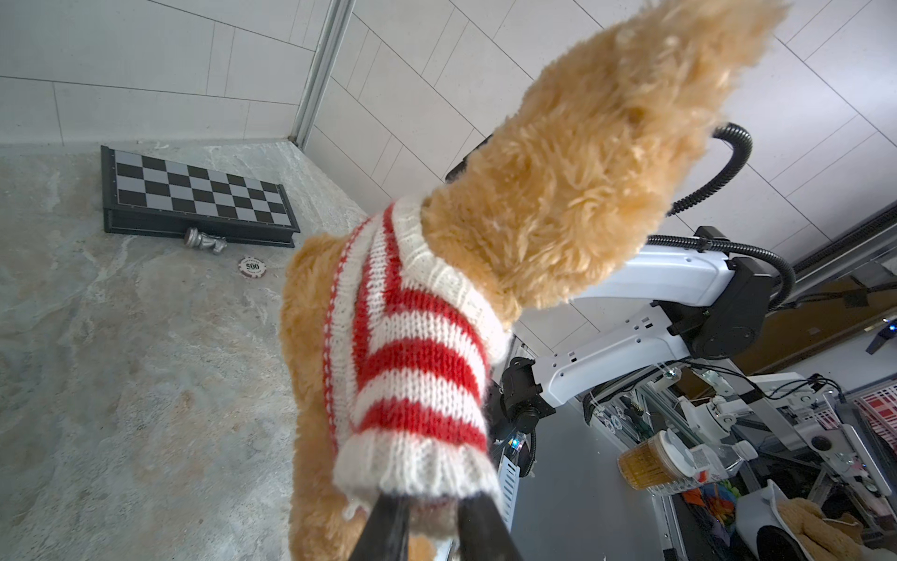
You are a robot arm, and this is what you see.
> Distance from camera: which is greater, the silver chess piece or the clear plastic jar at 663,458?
Probably the clear plastic jar.
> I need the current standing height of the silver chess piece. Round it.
Its top is 1 in up.
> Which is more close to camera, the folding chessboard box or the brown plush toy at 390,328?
The brown plush toy is nearer the lens.
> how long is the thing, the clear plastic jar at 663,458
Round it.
Roughly 6 in.
